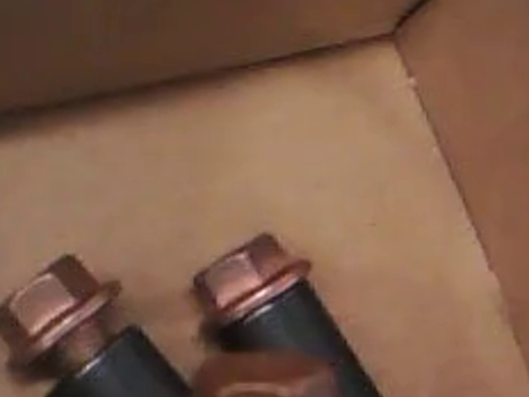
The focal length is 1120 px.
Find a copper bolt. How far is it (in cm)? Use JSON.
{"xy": [51, 325], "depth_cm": 17.0}
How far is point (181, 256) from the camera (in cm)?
19.4
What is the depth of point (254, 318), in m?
0.18
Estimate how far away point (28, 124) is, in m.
0.19
